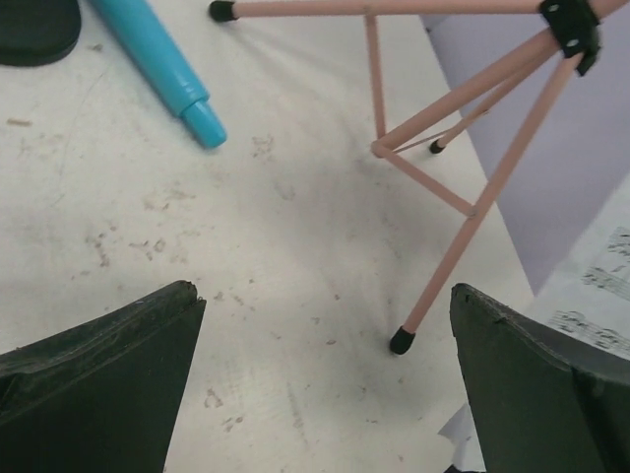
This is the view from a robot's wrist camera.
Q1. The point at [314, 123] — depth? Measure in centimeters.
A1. 47.7 centimeters.

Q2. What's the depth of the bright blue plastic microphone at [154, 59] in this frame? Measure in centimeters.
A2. 33.0 centimeters.

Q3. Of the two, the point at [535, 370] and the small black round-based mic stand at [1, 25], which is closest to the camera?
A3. The point at [535, 370].

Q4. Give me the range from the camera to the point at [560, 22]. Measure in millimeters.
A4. 324 millimeters.

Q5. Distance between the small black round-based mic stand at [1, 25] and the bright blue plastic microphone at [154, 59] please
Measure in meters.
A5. 0.092 meters.

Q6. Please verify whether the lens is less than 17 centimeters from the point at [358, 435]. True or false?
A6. False.

